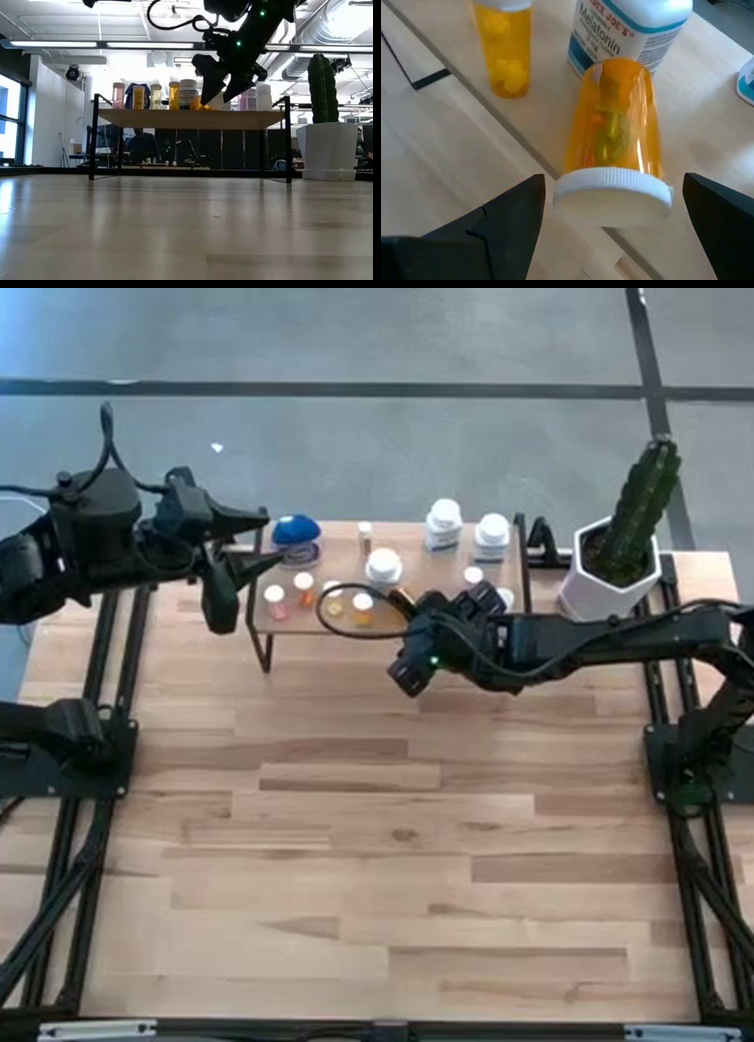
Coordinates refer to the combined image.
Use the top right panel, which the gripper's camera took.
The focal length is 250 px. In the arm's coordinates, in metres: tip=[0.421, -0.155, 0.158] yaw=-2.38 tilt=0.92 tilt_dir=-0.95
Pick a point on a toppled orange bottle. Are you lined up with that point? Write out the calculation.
Toppled orange bottle: pixel (611, 124)
Going straight down, the gripper lands at: (618, 182)
Offset right in the image ~ -0.007 m
Offset up in the image ~ 0.017 m
Image right, in the arm's axes = (cos(yaw), sin(yaw)) = (cos(-2.38), sin(-2.38)) = (-0.724, -0.690)
Image up, in the arm's axes = (-sin(yaw), cos(yaw)) = (0.690, -0.724)
Move = offset right * image right + offset up * image up = -0.007 * (-0.724, -0.690) + 0.017 * (0.690, -0.724) = (0.017, -0.007) m
Target = tip + move = (0.421, -0.155) + (0.017, -0.007) = (0.438, -0.162) m
Length of the move = sqrt(0.017**2 + (-0.007)**2) = 0.018 m
Lined up (within 0.02 m)? 0.018 < 0.02, so yes
